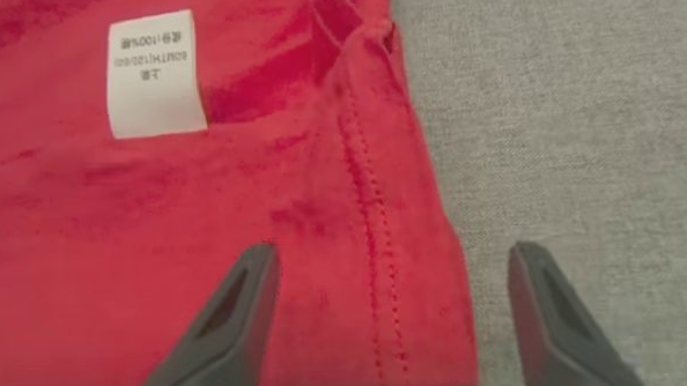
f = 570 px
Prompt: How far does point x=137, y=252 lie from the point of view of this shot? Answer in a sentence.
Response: Point x=137, y=252 lies at roughly 14.4 cm from the camera.

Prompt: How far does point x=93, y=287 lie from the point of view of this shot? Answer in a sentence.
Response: Point x=93, y=287 lies at roughly 14.2 cm from the camera.

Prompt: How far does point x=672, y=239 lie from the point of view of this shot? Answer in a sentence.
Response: Point x=672, y=239 lies at roughly 12.0 cm from the camera.

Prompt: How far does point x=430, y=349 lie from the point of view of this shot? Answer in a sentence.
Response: Point x=430, y=349 lies at roughly 10.8 cm from the camera.

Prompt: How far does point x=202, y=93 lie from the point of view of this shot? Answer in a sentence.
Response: Point x=202, y=93 lies at roughly 15.4 cm from the camera.

